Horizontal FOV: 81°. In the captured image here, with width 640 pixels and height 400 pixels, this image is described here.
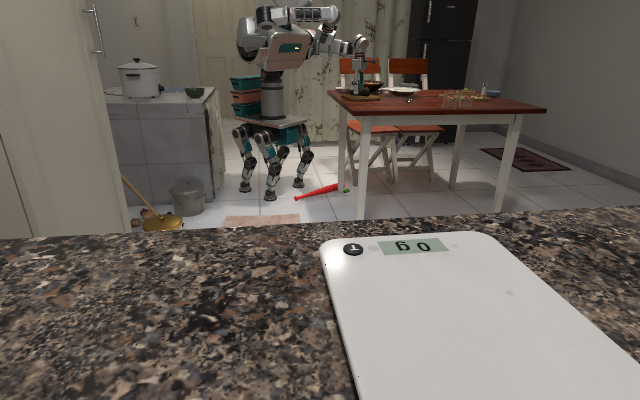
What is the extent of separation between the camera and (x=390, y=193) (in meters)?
2.888

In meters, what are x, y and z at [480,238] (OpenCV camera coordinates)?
(0.152, 0.037, 0.357)

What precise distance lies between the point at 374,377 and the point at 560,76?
4452 millimetres

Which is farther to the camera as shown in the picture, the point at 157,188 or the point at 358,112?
the point at 157,188

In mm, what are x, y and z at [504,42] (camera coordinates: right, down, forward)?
(2179, -1860, 4439)

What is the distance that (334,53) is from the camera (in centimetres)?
253.8

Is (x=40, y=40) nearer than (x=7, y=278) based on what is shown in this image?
No

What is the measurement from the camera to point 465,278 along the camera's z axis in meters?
0.297

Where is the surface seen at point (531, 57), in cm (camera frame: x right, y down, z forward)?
(232.2, -156.5, 412.7)

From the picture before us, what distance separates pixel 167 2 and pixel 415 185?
386.8cm

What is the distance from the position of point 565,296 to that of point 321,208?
2316mm

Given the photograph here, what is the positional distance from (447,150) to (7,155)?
12.450ft

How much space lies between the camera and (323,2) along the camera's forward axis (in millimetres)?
3544

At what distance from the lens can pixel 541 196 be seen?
2884 millimetres

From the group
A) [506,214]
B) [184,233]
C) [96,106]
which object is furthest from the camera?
[96,106]

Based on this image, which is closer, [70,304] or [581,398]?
[581,398]

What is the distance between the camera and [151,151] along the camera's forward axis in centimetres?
246.5

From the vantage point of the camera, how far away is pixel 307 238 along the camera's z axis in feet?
1.272

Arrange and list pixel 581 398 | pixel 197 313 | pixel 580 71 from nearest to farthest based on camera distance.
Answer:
pixel 581 398 < pixel 197 313 < pixel 580 71

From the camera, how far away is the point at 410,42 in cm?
388.5

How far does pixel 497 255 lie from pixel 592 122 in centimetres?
391.8

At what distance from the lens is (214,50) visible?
16.186 ft

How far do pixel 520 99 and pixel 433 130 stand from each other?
2126 mm
